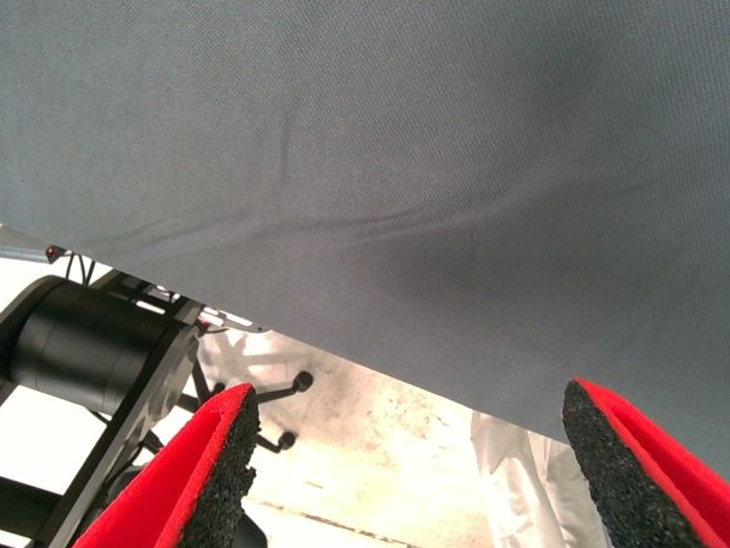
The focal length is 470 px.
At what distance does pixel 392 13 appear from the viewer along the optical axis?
0.447 ft

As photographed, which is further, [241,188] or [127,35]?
[241,188]

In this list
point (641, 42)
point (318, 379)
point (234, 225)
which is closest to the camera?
point (641, 42)

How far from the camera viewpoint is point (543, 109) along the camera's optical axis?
5.70 inches

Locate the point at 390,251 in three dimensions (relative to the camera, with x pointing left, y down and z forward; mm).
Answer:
(-10, -9, 184)

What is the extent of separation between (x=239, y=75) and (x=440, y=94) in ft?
0.215

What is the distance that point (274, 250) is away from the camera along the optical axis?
0.192 meters

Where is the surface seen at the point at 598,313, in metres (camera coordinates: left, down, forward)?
(-0.095, 0.016, 0.186)

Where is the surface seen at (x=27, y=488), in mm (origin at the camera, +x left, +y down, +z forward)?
(287, 182, 387)

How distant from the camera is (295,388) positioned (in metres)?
1.678

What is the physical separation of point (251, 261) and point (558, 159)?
12.5 centimetres

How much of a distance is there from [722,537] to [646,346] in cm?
14.6

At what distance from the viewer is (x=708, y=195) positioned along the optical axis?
15.2 centimetres

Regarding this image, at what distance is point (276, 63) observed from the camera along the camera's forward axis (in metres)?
0.149

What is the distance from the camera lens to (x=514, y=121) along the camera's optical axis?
0.148 m

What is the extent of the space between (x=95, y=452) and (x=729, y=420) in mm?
465

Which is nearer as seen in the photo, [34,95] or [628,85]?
[628,85]

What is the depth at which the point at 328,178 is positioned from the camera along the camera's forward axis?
6.69 inches

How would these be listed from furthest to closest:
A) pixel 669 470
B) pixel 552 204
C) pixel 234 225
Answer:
pixel 234 225
pixel 552 204
pixel 669 470

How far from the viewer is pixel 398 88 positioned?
14.8 cm

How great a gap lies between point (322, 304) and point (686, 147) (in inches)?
5.74

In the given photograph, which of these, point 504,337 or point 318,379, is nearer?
point 504,337

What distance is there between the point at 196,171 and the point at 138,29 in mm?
48
